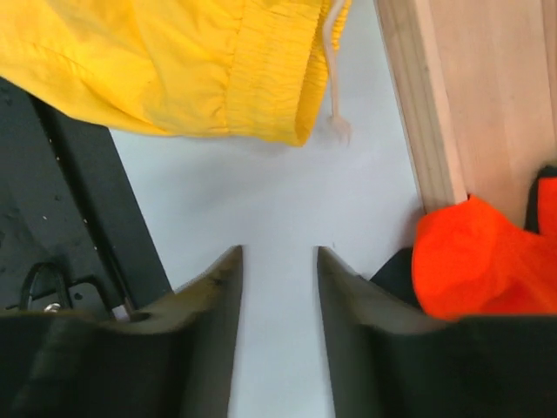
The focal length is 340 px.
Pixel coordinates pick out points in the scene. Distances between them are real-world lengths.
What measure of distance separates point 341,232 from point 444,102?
158mm

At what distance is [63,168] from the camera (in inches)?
10.52

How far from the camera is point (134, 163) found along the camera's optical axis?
11.17 inches

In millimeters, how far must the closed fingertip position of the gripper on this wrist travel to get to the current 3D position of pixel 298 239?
195

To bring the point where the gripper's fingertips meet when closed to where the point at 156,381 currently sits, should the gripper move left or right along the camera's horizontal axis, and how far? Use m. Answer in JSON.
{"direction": "left", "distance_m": 0.020}

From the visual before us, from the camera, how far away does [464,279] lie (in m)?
0.342

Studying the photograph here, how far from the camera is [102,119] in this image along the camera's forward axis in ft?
0.846

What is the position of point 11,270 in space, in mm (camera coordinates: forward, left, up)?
(262, 211, -46)

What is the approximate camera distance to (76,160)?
0.274 metres

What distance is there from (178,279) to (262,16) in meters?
0.227

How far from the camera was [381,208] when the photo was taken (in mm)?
369

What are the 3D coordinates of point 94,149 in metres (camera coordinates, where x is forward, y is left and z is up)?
(0.277, 0.154, 0.051)

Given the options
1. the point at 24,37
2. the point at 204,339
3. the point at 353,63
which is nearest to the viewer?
the point at 204,339

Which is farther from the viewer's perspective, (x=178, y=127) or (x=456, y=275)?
(x=456, y=275)

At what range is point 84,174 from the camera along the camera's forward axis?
278mm

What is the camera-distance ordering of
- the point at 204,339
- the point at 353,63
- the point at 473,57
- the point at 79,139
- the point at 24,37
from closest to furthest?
the point at 204,339 → the point at 24,37 → the point at 79,139 → the point at 353,63 → the point at 473,57

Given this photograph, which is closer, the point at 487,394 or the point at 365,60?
the point at 487,394

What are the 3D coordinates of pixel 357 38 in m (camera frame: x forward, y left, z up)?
(0.326, -0.072, 0.167)

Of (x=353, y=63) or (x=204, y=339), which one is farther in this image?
(x=353, y=63)

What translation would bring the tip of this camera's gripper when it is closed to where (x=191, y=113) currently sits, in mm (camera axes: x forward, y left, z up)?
(84, 61, 84)

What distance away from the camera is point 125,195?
28.9 cm

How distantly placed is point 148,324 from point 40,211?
259mm

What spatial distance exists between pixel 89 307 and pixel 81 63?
0.193m

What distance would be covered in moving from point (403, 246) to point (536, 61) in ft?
0.894

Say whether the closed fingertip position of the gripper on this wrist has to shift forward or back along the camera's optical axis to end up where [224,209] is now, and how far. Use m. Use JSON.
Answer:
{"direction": "forward", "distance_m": 0.164}

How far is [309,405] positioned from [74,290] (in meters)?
0.277

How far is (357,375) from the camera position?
0.069 meters
